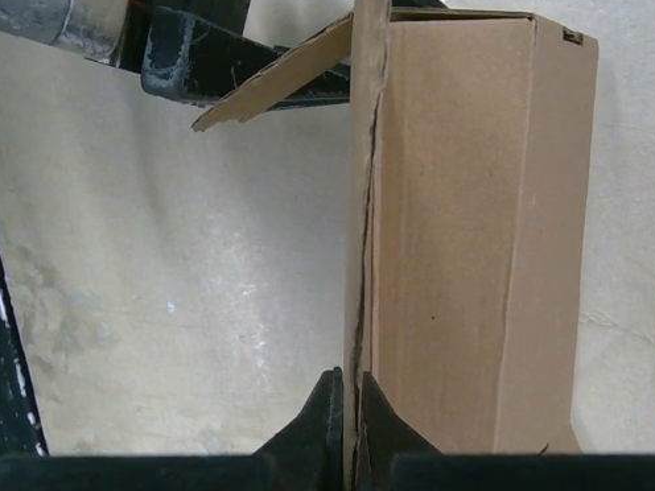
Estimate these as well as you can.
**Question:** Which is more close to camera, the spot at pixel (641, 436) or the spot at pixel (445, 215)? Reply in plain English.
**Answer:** Should be the spot at pixel (445, 215).

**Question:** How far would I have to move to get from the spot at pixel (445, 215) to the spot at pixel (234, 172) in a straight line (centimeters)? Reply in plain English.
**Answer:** My estimate is 14.5 cm.

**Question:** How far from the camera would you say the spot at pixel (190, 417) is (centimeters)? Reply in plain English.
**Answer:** 32.5 cm.

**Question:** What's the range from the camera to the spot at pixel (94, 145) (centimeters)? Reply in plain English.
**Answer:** Depth: 31.4 cm.

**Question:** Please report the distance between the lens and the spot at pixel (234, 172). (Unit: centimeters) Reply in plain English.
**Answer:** That's 30.2 cm.

